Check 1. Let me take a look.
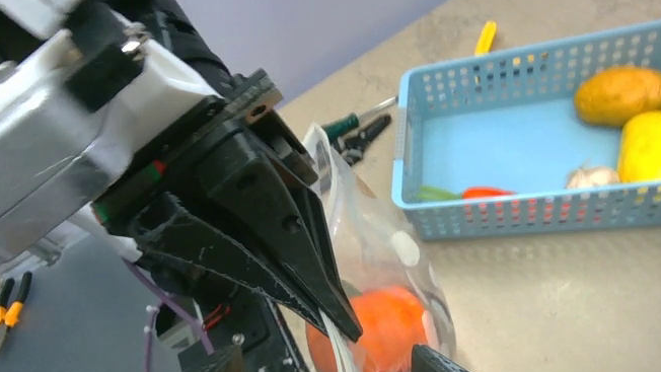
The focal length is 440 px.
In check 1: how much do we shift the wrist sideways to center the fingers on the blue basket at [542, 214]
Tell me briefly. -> Around 21.3 centimetres right.
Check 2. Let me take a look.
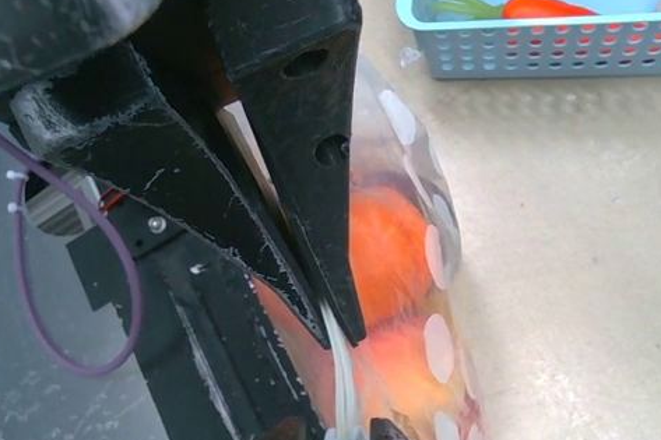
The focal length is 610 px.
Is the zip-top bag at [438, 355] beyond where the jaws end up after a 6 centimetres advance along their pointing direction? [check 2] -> yes
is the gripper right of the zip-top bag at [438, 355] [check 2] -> no
